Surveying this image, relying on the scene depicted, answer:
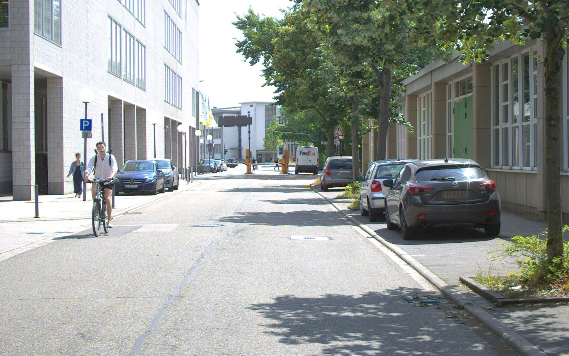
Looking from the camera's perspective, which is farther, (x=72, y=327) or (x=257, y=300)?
(x=257, y=300)

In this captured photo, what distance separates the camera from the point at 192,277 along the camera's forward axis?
13.0 m

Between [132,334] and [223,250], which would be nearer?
[132,334]

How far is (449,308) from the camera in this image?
35.0 ft

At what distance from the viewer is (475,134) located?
34.3 m

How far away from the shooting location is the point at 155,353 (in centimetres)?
798

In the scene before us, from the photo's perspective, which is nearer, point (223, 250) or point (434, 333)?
point (434, 333)

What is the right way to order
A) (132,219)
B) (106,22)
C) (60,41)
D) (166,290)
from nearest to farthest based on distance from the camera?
(166,290), (132,219), (60,41), (106,22)

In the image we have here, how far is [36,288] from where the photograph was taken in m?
12.3

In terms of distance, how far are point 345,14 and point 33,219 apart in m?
9.97

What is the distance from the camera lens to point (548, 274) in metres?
11.1

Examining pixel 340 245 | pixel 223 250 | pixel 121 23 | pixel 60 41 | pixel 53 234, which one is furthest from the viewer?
pixel 121 23

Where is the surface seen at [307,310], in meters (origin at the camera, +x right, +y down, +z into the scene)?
(0.25, 1.36, 10.29)

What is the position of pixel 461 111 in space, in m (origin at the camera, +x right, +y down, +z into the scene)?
(6.43, -2.24, 36.57)

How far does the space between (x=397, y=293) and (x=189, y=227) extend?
11219mm

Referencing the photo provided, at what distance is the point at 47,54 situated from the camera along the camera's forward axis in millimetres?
36944

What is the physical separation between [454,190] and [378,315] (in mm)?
8300

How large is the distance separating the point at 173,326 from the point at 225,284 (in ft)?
10.1

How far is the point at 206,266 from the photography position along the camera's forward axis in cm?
1426

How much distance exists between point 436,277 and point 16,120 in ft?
111

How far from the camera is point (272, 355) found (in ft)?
26.0

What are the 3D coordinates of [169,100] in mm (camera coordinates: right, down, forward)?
(-8594, -5603, 77167)

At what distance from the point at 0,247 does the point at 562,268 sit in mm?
10412
